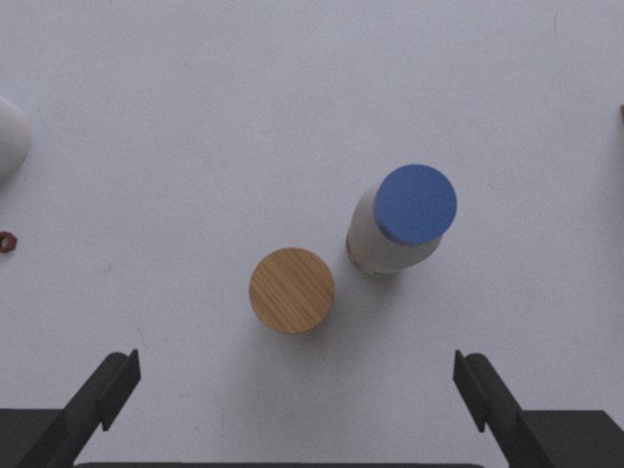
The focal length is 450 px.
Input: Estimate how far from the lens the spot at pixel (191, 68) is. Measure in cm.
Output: approximately 32.2 centimetres
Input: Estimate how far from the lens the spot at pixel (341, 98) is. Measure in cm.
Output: approximately 31.5 centimetres
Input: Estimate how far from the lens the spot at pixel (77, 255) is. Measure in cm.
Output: approximately 30.6 centimetres
